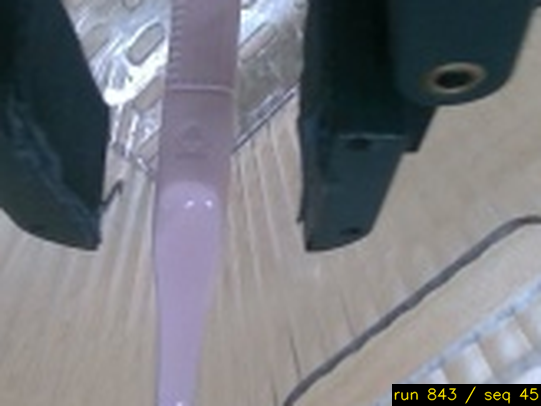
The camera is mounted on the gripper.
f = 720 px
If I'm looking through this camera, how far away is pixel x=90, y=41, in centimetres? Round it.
18 centimeters.

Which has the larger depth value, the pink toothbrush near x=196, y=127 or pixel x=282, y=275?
Pixel x=282, y=275.

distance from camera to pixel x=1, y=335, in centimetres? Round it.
12 centimeters.

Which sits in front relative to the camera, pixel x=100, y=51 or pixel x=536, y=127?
Pixel x=536, y=127.

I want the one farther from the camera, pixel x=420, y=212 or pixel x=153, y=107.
Pixel x=153, y=107.

